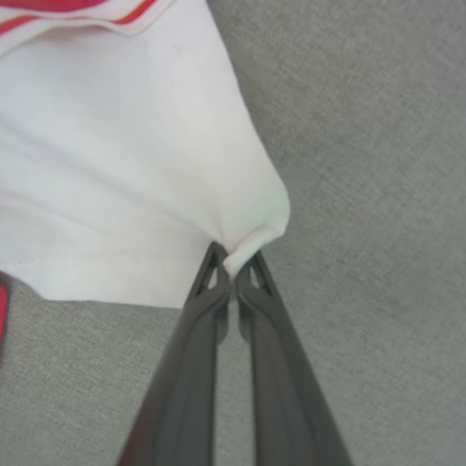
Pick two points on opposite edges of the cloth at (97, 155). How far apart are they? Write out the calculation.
Actual size ≈ 12.1 cm
Endpoints: (45, 33), (161, 305)
Size in pixels = √((161 - 45)² + (305 - 33)²) = 296 px
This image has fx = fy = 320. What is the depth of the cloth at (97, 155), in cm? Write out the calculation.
Distance from the camera = focal length × actual size / size in pixels = 320 × 12.1 / 296 = 13.1 cm
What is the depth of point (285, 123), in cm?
13.9
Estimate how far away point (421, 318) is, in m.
0.168
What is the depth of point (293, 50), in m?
0.134
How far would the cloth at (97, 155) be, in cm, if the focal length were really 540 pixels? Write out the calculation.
Distance from the camera = focal length × actual size / size in pixels = 540 × 12.1 / 296 = 22.1 cm
